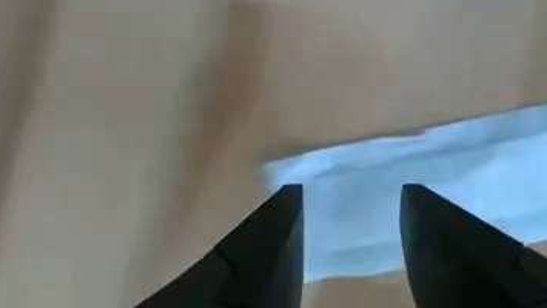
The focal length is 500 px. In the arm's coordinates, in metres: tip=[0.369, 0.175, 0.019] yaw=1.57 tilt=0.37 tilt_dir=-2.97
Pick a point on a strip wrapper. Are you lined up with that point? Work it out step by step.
Strip wrapper: at (456, 182)
Where the gripper would land: (357, 184)
Error right in the picture ≈ 0.027 m
Error up in the picture ≈ 0.001 m
Picture right, in the arm's axes = (cos(yaw), sin(yaw)) = (cos(1.57), sin(1.57)) = (0.001, 1.000)
Picture up, in the arm's axes = (-sin(yaw), cos(yaw)) = (-1.000, 0.001)
Move = error right · picture right + error up · picture up = 0.027 · (0.001, 1.000) + 0.001 · (-1.000, 0.001) = (-0.001, 0.027) m
New position = tip + move = (0.369, 0.175) + (-0.001, 0.027) = (0.368, 0.202) m
Distance to move = √((-0.001)² + 0.027²) = 0.027 m
Lined up (within 0.02 m)? 0.027 ≥ 0.02, so no
